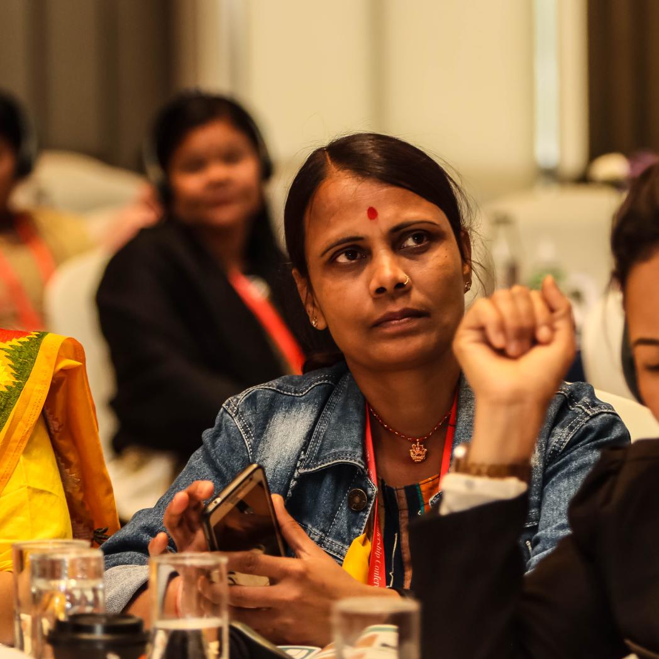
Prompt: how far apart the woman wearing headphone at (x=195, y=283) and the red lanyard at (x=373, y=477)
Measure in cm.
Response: Roughly 202.1 cm in a straight line.

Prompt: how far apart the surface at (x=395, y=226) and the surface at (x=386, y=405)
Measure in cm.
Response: Roughly 19.0 cm in a straight line.

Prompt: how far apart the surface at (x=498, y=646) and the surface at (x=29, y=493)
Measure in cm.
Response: Roughly 65.7 cm in a straight line.

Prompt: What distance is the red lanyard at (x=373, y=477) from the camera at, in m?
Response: It's 2.089 m away.

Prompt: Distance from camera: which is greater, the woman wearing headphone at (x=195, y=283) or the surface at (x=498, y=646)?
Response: The more distant is the woman wearing headphone at (x=195, y=283).

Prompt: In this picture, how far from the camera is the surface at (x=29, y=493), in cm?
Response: 207.1 cm or so.

